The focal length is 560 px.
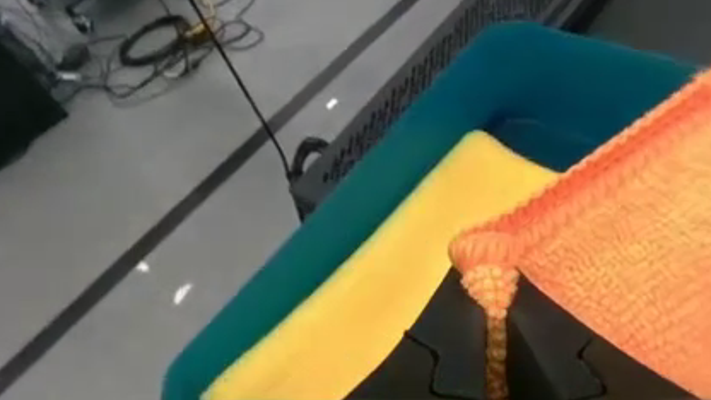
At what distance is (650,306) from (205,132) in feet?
6.26

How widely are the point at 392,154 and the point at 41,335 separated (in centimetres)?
159.0

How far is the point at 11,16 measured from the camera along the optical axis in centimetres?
255.2

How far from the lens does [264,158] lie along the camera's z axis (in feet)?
5.76

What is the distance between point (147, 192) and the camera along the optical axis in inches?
71.49

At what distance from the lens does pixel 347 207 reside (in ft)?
0.89

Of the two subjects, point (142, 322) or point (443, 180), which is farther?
point (142, 322)

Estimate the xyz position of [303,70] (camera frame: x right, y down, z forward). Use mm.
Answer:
(-175, -453, 1985)

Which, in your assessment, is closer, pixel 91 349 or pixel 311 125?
pixel 91 349

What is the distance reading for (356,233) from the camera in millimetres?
274

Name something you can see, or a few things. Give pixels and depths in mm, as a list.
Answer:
- folded yellow towel (376, 281): 253 mm

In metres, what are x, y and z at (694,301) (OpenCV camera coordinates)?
(0.075, 0.023, 0.112)

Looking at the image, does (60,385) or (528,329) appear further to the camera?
(60,385)

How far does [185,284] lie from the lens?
153.5cm

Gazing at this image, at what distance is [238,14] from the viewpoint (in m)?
2.35

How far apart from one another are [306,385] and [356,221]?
80mm

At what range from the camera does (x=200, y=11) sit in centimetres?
243.4

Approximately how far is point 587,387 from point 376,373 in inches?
0.95
